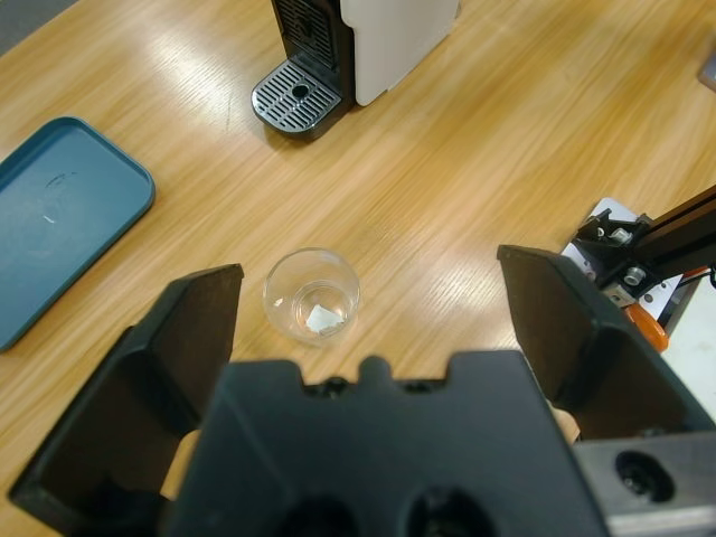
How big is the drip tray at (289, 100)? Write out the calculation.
True span ≈ 7.3 cm
Opposite edges: (268, 123), (314, 78)
Span in pixels = √((314 - 268)² + (123 - 78)²) = 64 px
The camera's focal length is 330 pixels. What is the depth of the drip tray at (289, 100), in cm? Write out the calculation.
Depth = focal length × true span / span in pixels = 330 × 7.3 / 64 = 37.6 cm
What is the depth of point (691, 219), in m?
0.242
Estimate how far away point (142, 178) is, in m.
0.357
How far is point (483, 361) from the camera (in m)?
0.058
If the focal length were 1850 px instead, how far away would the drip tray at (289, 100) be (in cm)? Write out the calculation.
Depth = focal length × true span / span in pixels = 1850 × 7.3 / 64 = 211.0 cm
